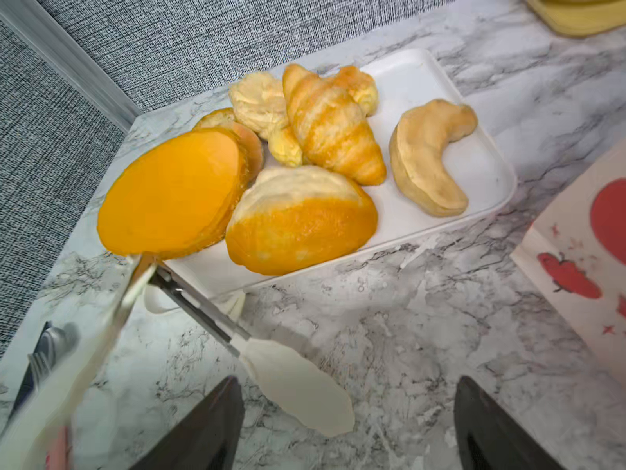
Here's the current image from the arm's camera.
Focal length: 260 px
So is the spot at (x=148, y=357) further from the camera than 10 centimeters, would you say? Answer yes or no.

Yes

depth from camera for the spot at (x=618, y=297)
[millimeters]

122 millimeters

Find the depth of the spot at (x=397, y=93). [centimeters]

31.9 centimeters

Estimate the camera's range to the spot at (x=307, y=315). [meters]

0.225 meters

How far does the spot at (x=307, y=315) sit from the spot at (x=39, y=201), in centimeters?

50.7 centimeters

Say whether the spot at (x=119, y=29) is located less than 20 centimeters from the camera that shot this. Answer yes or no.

No

